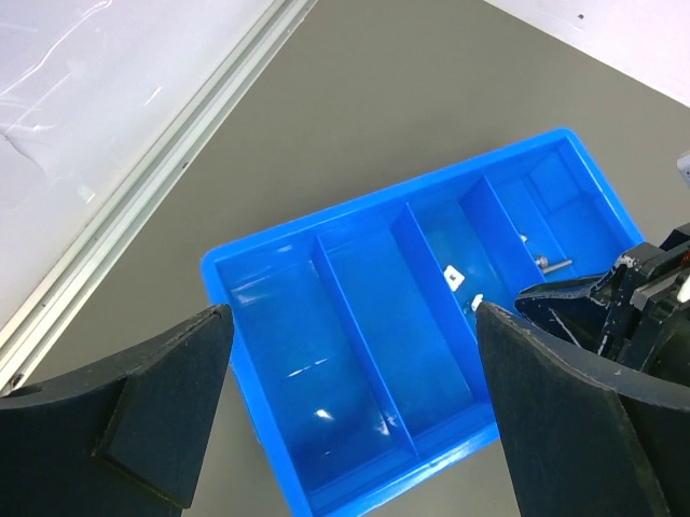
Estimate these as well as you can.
For the point at 263,108 versus the point at 422,431, closer to the camera is the point at 422,431.
For the point at 230,63 versus the point at 419,400, closer to the camera is the point at 419,400.
For the point at 388,381 versus the point at 664,491, closer to the camera is the point at 664,491.
Looking through the camera, the point at 512,40 is about 53 cm away.
